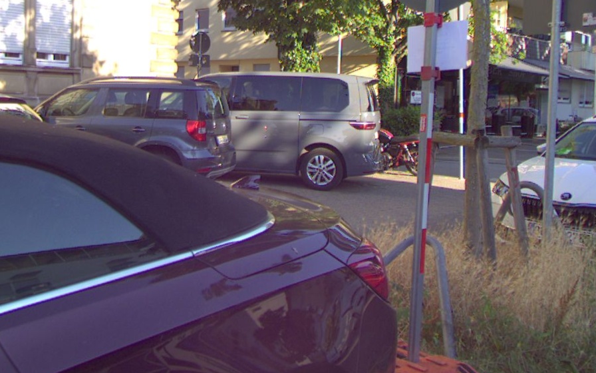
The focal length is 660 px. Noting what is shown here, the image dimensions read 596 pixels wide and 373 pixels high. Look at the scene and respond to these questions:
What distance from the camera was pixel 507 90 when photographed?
36171mm

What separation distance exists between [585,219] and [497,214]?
818mm

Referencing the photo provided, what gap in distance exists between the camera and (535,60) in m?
28.2

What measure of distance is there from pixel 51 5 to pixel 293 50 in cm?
585

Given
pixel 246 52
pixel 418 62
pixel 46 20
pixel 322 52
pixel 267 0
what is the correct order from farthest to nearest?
pixel 246 52
pixel 322 52
pixel 267 0
pixel 46 20
pixel 418 62

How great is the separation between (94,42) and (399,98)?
14.4m

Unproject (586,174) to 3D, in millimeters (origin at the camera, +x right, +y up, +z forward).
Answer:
(2508, 136, 6520)

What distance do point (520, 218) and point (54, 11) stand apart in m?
10.3

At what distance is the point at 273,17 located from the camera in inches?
623

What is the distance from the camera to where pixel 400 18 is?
2479 centimetres

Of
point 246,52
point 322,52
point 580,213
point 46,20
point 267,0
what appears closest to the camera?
point 580,213

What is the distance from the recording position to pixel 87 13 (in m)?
13.5

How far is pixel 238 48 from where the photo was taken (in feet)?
98.4

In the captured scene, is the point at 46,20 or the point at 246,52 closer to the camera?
the point at 46,20

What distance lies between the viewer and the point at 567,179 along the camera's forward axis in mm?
6538

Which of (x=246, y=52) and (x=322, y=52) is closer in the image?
(x=322, y=52)

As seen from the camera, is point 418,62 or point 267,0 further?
point 267,0

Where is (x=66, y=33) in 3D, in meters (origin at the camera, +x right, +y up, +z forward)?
(-4.95, 3.13, 13.36)

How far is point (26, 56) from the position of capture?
41.3 ft

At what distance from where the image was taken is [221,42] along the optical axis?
101 ft

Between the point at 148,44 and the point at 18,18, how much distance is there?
3.23 metres

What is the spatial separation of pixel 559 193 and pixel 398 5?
16.7 m

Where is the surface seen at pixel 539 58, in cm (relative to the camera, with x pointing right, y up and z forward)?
(969, 513, 2909)
